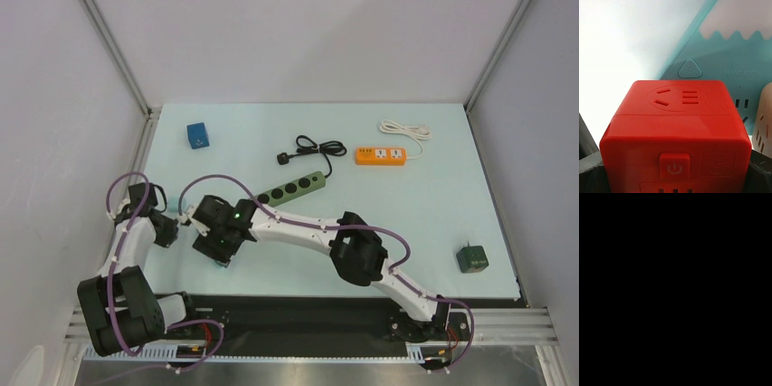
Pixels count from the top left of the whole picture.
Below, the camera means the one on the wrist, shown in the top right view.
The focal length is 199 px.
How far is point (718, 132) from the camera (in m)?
0.078
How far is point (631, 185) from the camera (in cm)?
8.4
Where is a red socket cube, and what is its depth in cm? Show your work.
Pixel: (675, 130)
Opposite edges: (601, 153), (750, 153)
Size in pixels = 750 - 601 = 149 px
Physical size ≈ 5.9 cm
Depth = focal length × physical size / size in pixels = 199 × 5.9 / 149 = 7.9 cm
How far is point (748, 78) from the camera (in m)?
0.151
